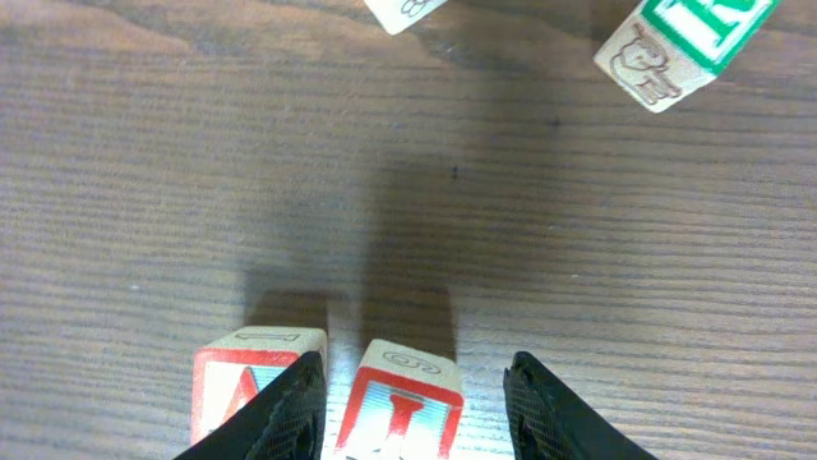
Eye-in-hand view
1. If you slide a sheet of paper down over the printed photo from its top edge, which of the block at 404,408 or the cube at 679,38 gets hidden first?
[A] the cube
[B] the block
A
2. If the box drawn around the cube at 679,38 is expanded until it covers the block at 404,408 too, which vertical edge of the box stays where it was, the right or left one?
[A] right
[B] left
A
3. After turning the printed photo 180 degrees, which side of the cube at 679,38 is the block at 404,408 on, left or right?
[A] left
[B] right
B
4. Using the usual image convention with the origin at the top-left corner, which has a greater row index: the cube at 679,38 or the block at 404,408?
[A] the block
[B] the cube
A
